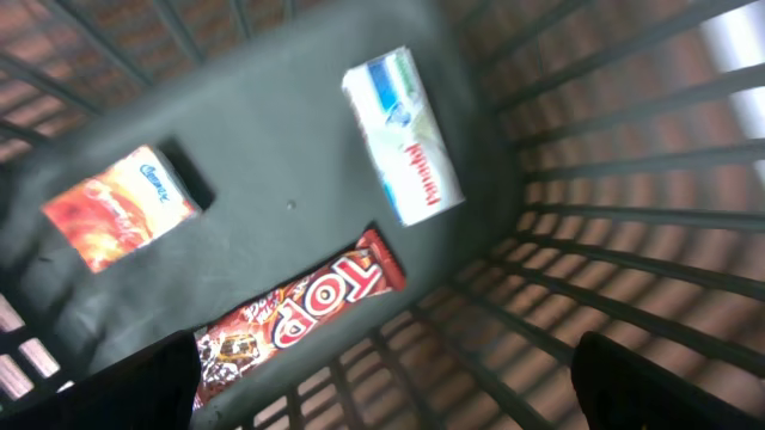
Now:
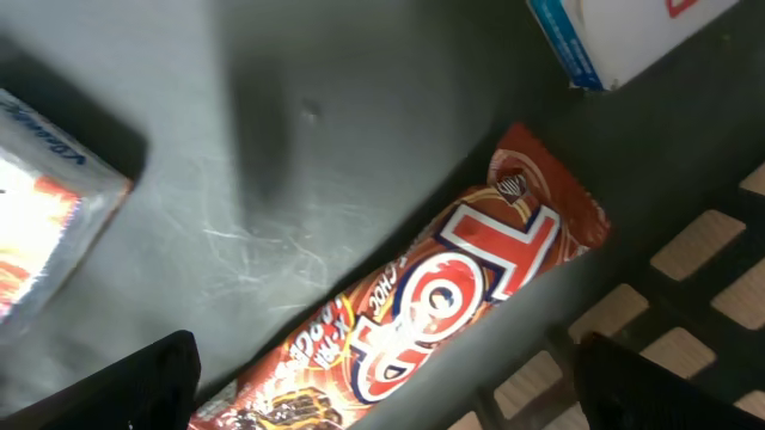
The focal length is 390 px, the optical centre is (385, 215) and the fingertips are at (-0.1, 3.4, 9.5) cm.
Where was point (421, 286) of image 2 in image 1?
[318, 287]
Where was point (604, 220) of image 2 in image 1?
[401, 277]
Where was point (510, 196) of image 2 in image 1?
[363, 255]
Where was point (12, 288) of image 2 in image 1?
[142, 240]
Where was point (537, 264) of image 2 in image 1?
[369, 288]
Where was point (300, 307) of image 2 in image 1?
[255, 293]
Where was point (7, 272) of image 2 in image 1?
[146, 234]
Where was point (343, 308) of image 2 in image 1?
[279, 293]
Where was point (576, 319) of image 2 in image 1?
[384, 324]
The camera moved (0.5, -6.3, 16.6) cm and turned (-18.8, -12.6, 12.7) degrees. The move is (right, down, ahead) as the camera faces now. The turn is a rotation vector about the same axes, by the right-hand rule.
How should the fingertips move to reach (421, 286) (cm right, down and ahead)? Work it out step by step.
In image 1: (318, 287)
Lens distortion: small
With the camera's turn undone = (318, 287) rotated by (18.8, 12.6, -12.7) degrees = (408, 162)
Parallax in y = 162 - 286 = -124 px
Pixels from centre = 162 - 215 = -53 px
Depth = (focal length × move down - pixels from centre × move ahead) / parallax = (390 × (-6.3) - (-53) × 16.6) / (-124) = (-2457 - (-879.8)) / (-124) = -1577.2 / (-124) = 12.7 cm
Right of the camera = (x - centre x) × depth / focal length = (421 - 385) × 12.7 / 390 = 1.2 cm
Down from the camera = (y - centre y) × depth / focal length = (286 - 215) × 12.7 / 390 = 2.3 cm
From the fingertips = (right, down, depth) - fingertips = (1.2, 2.3, 12.7) - (-0.1, 3.4, 9.5) = (1.3, -1.1, 3.2) cm
Between the fingers? no
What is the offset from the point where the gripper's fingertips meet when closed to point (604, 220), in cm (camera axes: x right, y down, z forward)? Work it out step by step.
In image 1: (401, 277)
Lens distortion: small
With the camera's turn undone = (401, 277) rotated by (18.8, 12.6, -12.7) degrees = (489, 133)
Parallax in x = 489 - 604 = -115 px
Pixels from centre = 489 - 385 = 104 px
Depth = (focal length × move right - pixels from centre × move ahead) / parallax = (390 × 0.5 - 104 × 16.6) / (-115) = (195 - 1726.4) / (-115) = -1531.4 / (-115) = 13.3 cm
Right of the camera = (x - centre x) × depth / focal length = (604 - 385) × 13.3 / 390 = 7.5 cm
Down from the camera = (y - centre y) × depth / focal length = (220 - 215) × 13.3 / 390 = 0.2 cm
From the fingertips = (right, down, depth) - fingertips = (7.5, 0.2, 13.3) - (-0.1, 3.4, 9.5) = (7.6, -3.2, 3.8) cm
Between the fingers? no
